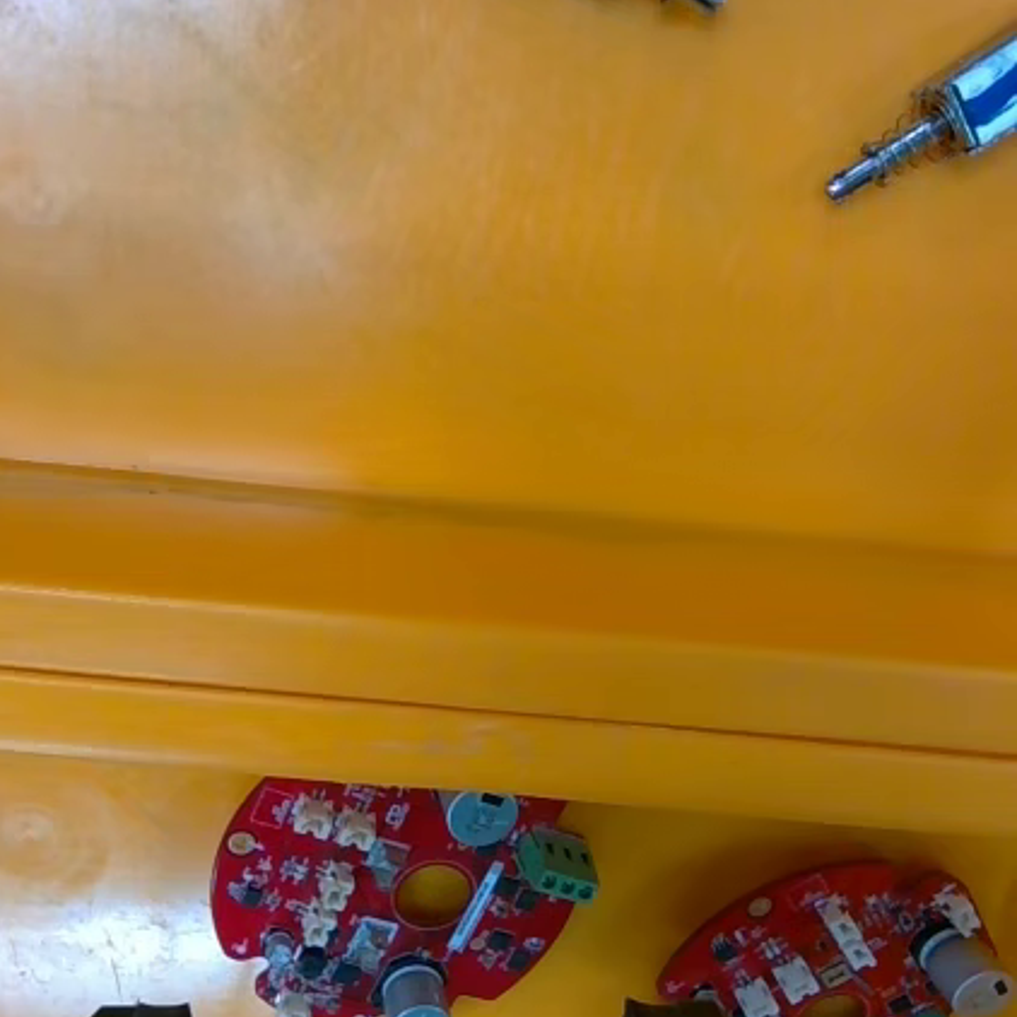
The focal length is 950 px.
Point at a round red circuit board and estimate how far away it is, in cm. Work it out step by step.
Pixel: (287, 859)
Endpoints: (214, 895), (564, 923)
Apparent span = √((564 − 214)² + (923 − 895)²) = 351 px
Physical span ≈ 8.9 cm
Distance from the camera = focal length × physical span / apparent span = 950 × 8.9 / 351 = 24.1 cm
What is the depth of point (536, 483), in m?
0.212
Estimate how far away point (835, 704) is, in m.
0.158
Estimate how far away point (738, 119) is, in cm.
18.9
